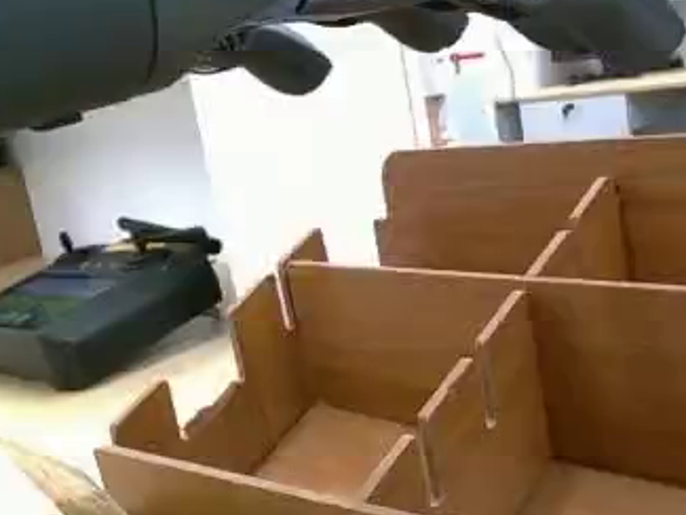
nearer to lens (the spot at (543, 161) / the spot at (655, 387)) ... The spot at (655, 387).
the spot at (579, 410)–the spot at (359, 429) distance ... 3.5 in.
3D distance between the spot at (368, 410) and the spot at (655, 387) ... 4.5 in.
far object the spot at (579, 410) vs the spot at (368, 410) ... The spot at (368, 410).
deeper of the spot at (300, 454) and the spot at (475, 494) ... The spot at (300, 454).
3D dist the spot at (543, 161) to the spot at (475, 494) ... 4.6 in.
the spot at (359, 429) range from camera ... 12.5 in.
